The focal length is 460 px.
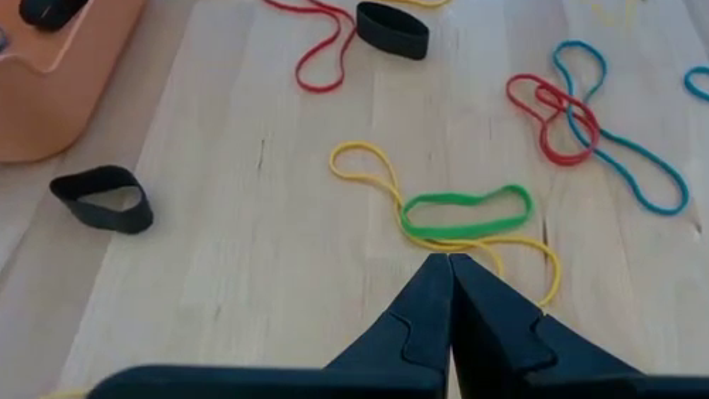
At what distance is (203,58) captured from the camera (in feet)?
1.067

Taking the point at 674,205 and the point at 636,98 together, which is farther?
the point at 636,98

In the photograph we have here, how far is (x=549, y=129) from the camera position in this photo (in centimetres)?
27.8

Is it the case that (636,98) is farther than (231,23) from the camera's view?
No

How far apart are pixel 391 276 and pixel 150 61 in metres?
0.228

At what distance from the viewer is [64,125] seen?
275mm

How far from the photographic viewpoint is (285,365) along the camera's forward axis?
0.218 m

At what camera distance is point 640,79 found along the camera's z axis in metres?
0.295

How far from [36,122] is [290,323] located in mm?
176

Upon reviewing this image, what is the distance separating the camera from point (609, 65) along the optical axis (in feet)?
0.992

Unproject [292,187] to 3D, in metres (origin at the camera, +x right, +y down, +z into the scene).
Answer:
(-0.035, -0.007, 0.268)

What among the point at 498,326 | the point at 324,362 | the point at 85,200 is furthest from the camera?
the point at 85,200

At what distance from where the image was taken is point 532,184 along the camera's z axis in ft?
0.848

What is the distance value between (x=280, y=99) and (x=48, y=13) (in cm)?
18.0

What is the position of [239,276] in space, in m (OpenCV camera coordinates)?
(-0.059, 0.040, 0.242)

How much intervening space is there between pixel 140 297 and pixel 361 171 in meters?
0.133

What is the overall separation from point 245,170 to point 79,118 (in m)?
0.105

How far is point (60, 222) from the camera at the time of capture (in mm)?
266

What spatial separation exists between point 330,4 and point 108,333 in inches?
10.34

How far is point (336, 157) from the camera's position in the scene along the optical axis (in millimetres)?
277

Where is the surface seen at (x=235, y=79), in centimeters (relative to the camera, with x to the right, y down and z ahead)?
(-7.9, -8.0, 31.4)

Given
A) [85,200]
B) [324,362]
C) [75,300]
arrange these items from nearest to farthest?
[324,362] < [75,300] < [85,200]

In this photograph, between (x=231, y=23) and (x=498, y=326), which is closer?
(x=498, y=326)
